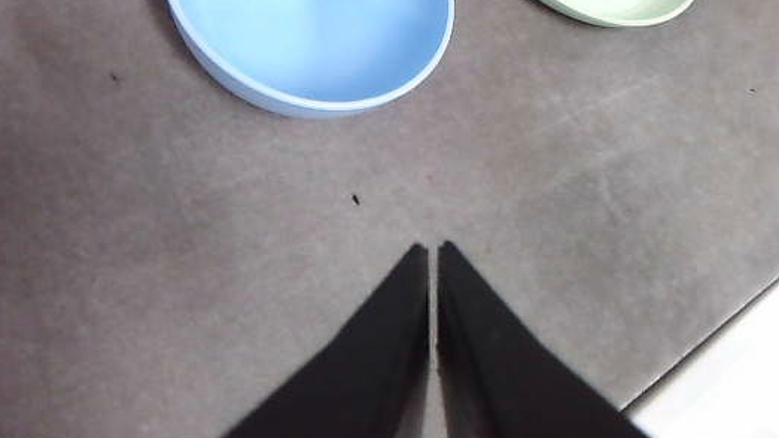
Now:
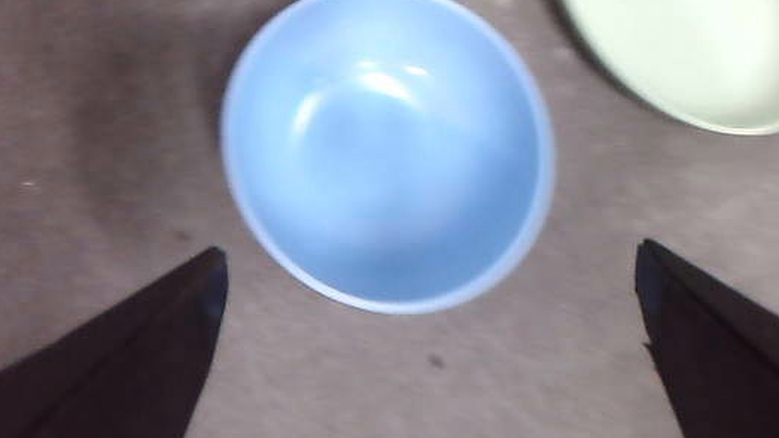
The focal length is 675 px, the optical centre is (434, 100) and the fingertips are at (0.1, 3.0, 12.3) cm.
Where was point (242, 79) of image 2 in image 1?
out of view
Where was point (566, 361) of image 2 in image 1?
[475, 206]
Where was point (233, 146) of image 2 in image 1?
out of view
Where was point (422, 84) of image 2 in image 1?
out of view
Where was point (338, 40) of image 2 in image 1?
out of view
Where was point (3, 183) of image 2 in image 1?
out of view
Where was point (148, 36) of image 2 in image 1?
out of view
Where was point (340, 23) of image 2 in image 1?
out of view
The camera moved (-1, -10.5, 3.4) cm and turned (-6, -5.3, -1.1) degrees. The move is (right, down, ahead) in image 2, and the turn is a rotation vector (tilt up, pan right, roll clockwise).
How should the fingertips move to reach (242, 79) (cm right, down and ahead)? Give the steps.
Same point in image 1: out of view, so can't triangulate
Depth ≈ 26.2 cm
Right of the camera = (x − centre x) × depth ÷ focal length = (242 − 434) × 26.2 ÷ 675 = -7.5 cm
Down from the camera = (y − centre y) × depth ÷ focal length = (79 − 100) × 26.2 ÷ 675 = -0.8 cm
Offset = (right, down, depth) − fingertips = (-7.5, -0.8, 26.2) − (0.1, 3.0, 12.3) = (-7.6, -3.8, 13.9) cm
Would closing now pinch that exact spot? no
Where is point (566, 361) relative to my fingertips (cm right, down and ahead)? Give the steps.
Same point in image 1: (475, 206)
Lens distortion: small
Without the rotation = (475, 206) rotated by (6, 5.3, 1.1) degrees = (536, 136)
Parallax in y = 136 − 361 = -225 px
Pixels from centre = 136 − 100 = 36 px
Depth = (focal length × move down − pixels from centre × move ahead) ÷ parallax = (675 × (-10.5) − 36 × 3.4) ÷ (-225) = (-7087.5 − 122.4) ÷ (-225) = -7209.9 ÷ (-225) = 32.0 cm
Right of the camera = (x − centre x) × depth ÷ focal length = (566 − 434) × 32.0 ÷ 675 = 6.3 cm
Down from the camera = (y − centre y) × depth ÷ focal length = (361 − 100) × 32.0 ÷ 675 = 12.4 cm
Offset = (right, down, depth) − fingertips = (6.3, 12.4, 32.0) − (0.1, 3.0, 12.3) = (6.2, 9.4, 19.7) cm
Would closing now pinch that exact spot? no
